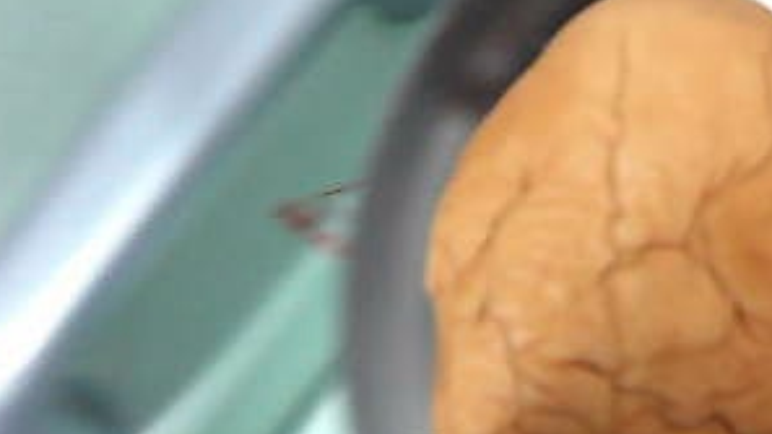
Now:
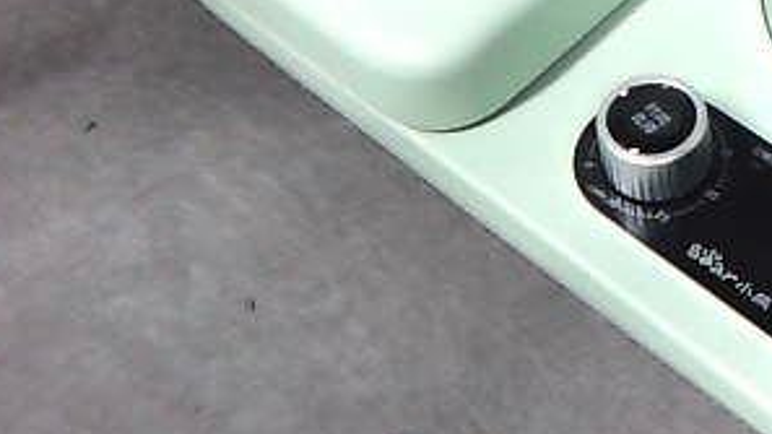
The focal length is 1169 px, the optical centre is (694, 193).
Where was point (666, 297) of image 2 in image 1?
out of view
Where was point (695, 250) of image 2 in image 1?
out of view
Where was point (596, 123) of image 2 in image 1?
out of view
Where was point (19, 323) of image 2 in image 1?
out of view
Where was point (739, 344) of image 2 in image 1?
out of view
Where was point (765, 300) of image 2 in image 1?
out of view
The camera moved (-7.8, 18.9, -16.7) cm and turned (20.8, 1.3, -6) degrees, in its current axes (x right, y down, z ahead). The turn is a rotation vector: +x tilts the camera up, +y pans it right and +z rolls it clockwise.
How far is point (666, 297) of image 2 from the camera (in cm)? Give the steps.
Same point in image 1: out of view, so can't triangulate
Depth ≈ 33.1 cm
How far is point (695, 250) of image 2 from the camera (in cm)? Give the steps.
Same point in image 1: out of view, so can't triangulate
Depth ≈ 33.8 cm
